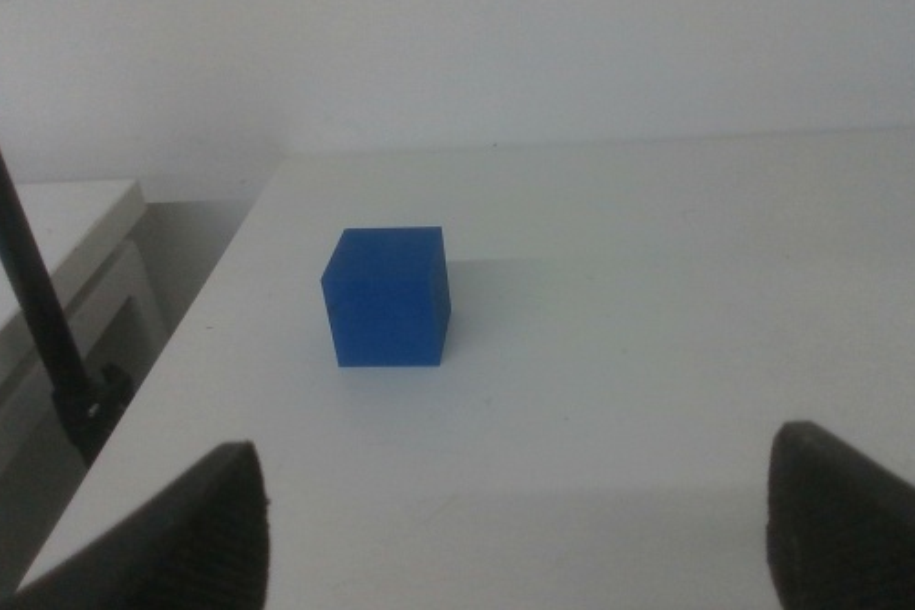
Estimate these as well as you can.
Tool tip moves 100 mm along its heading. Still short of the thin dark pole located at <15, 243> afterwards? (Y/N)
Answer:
Y
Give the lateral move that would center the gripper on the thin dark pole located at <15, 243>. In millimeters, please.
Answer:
Roughly 247 mm left for the thin dark pole located at <15, 243>.
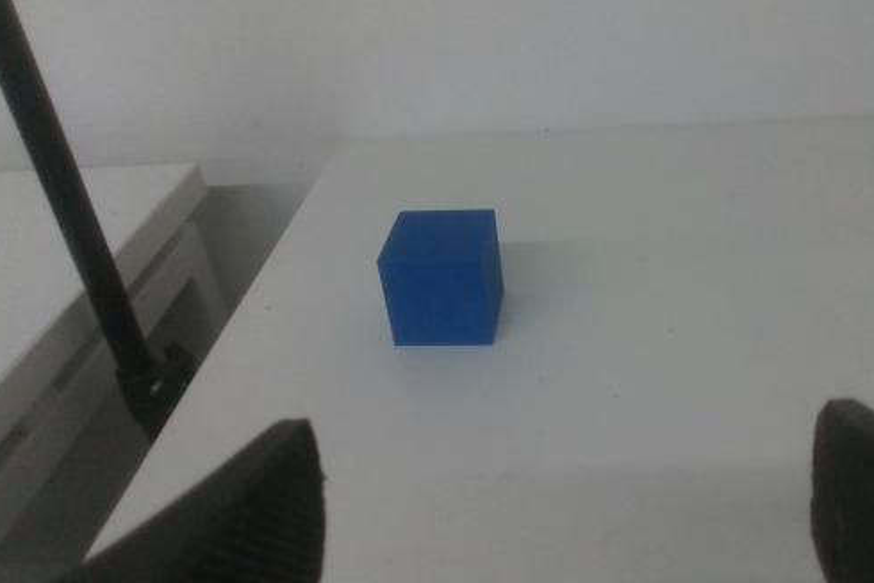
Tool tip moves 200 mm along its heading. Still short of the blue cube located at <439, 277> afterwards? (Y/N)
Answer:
Y
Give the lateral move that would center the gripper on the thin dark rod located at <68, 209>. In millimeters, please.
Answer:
Roughly 248 mm left for the thin dark rod located at <68, 209>.
